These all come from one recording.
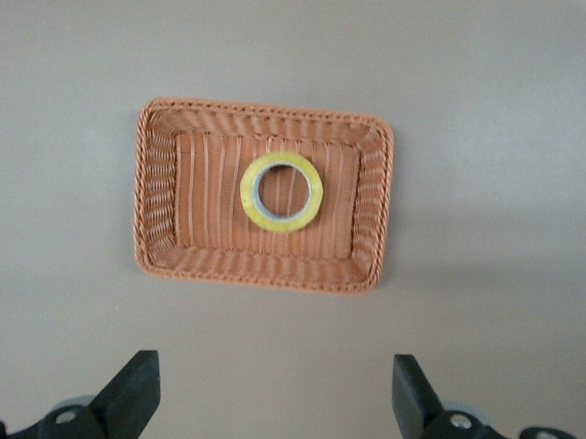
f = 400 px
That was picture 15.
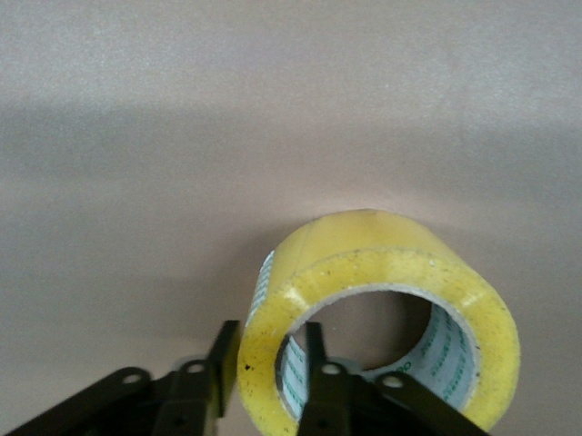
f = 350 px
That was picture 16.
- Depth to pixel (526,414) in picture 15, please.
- 24.6 inches
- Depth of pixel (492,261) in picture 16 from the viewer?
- 6.7 inches
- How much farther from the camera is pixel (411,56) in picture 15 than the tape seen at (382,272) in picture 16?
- 17.9 inches
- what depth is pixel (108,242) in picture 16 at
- 6.7 inches
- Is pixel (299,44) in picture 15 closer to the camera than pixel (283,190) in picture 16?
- no
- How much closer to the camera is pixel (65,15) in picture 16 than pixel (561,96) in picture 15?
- 17.1 inches
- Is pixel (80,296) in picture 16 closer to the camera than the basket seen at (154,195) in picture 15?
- yes
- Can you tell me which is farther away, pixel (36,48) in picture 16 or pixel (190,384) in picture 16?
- pixel (36,48) in picture 16
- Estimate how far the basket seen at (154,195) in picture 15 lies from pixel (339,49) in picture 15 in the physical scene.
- 13.3 inches
